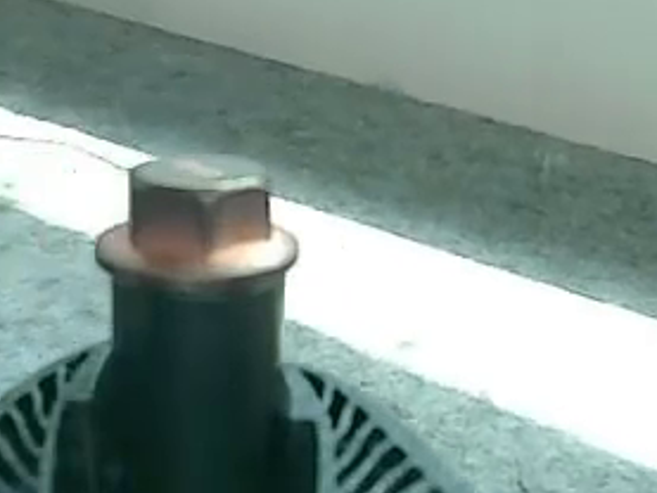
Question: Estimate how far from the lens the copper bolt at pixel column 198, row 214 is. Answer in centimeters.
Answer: roughly 10.7 cm

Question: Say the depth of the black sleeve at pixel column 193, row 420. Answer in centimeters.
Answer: roughly 11.1 cm

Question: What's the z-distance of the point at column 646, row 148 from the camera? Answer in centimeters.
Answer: roughly 47.9 cm

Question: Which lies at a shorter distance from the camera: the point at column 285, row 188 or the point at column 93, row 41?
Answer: the point at column 285, row 188

